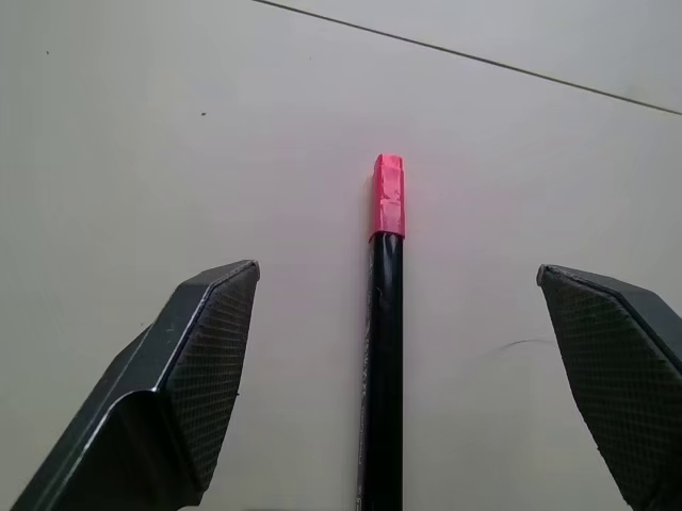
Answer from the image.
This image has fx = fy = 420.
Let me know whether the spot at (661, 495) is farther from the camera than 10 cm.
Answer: no
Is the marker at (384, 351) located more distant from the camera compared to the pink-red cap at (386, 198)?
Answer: no
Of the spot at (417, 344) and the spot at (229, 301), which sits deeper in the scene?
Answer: the spot at (417, 344)
